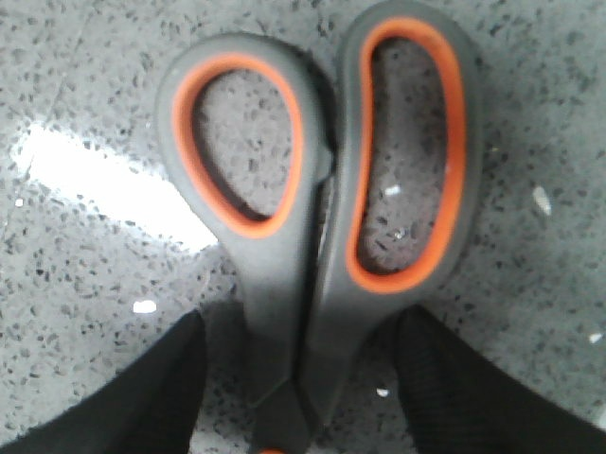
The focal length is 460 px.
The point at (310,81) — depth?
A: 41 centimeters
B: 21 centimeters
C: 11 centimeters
C
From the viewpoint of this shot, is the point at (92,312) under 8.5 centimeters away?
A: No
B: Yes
A
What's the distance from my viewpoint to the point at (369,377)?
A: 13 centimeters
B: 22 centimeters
A
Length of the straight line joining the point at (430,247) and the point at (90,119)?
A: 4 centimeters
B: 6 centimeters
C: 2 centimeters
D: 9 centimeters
D
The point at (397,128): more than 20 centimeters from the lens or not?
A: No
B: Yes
A
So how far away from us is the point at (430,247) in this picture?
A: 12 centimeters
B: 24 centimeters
A
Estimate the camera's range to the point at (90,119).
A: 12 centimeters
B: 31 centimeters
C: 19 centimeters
A
